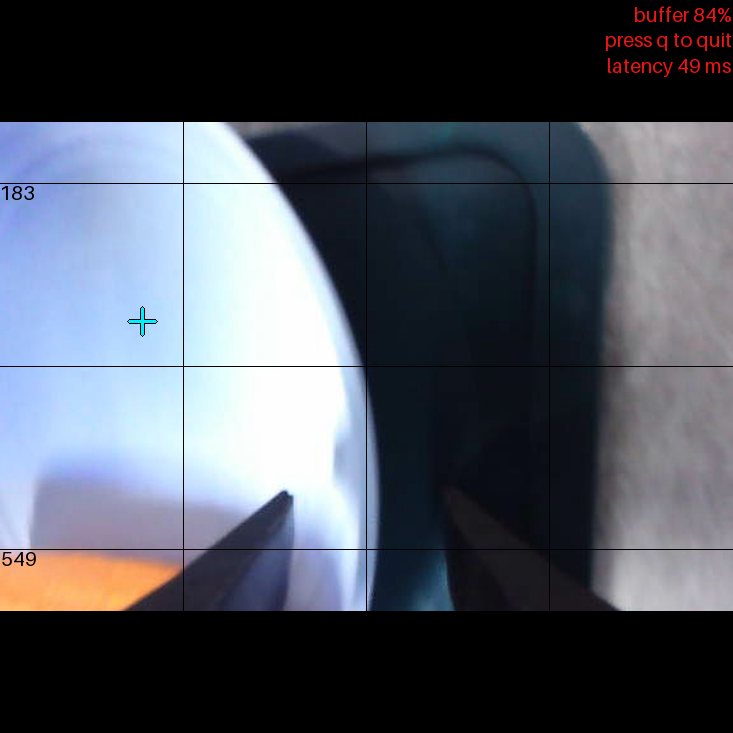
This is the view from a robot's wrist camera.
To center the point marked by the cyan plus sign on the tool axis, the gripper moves 60mm left and 29mm up.
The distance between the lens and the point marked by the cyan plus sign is 151mm.
